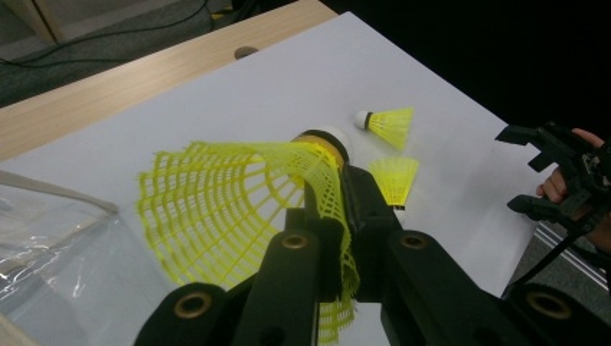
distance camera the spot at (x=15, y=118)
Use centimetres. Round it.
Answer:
39 centimetres, roughly.
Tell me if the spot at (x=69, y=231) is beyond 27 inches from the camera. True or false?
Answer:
False
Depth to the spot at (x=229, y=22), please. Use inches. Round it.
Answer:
About 64 inches.
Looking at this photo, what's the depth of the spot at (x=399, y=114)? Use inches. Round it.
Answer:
The depth is 17 inches.
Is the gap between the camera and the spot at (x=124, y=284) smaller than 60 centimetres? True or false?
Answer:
True
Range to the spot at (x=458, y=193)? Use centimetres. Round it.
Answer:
45 centimetres from the camera.
